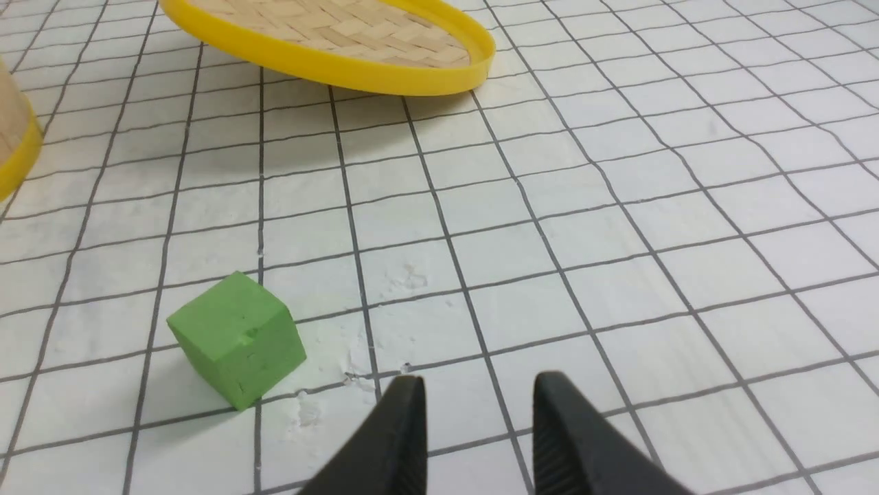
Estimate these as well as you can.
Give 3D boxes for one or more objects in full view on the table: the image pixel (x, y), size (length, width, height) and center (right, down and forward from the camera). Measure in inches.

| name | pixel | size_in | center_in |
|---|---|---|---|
| green cube | [237, 335] | [1.4, 1.3, 1.4] | [-3.2, 1.6, 10.1] |

